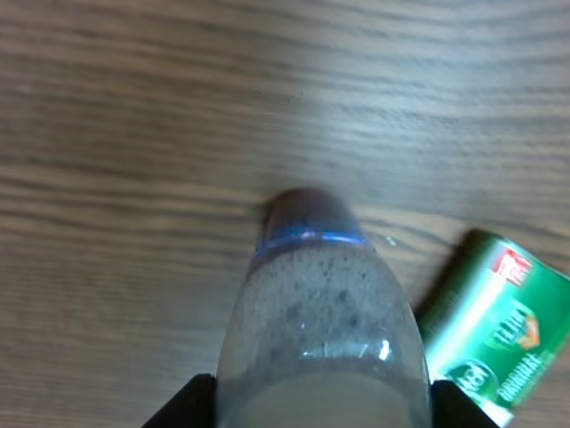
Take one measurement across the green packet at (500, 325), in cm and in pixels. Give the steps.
Actual size ~ 5.6 cm
Endpoints: (440, 284), (552, 361)
Size in pixels = sqrt((552 - 440)**2 + (361 - 284)**2) = 136 px
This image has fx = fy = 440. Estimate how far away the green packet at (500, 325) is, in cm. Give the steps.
Distance from the camera = focal length * actual size / size in pixels = 440 * 5.6 / 136 = 18.1 cm
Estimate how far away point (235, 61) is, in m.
0.164
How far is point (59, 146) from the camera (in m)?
0.167
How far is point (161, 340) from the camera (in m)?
0.194
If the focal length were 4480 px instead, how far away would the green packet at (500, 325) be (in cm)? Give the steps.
Distance from the camera = focal length * actual size / size in pixels = 4480 * 5.6 / 136 = 184.5 cm
